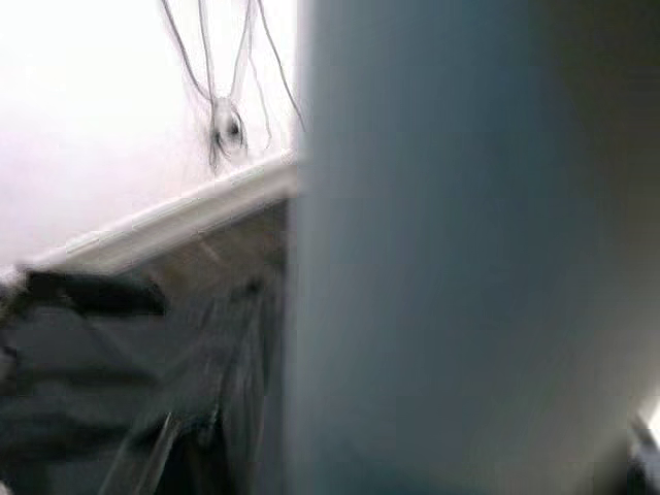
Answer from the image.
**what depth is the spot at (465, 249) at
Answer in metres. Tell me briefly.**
Its depth is about 0.044 m.

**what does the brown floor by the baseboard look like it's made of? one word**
Wood

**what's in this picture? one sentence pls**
A blurry, tilted indoor view of a white wall with dangling cables and a dark crumpled heap below it, mostly blocked by a close-up blue-grey surface.

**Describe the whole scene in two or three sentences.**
A large, blurry blue-grey surface close to the camera blocks most of the middle and right of the view. On the left, a tilted white wall has thin cables hanging down around a small round fitting, with a pale baseboard and a strip of brown floor below. A dark, crumpled-looking heap fills the lower left.

